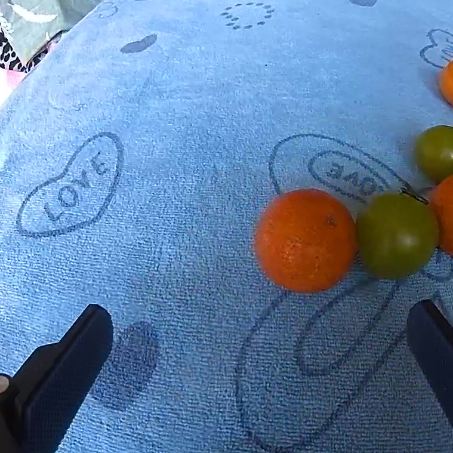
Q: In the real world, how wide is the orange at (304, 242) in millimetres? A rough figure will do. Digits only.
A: 37
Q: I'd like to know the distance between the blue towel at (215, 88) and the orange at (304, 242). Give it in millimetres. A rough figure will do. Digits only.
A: 151
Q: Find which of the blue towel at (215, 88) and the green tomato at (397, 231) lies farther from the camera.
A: blue towel
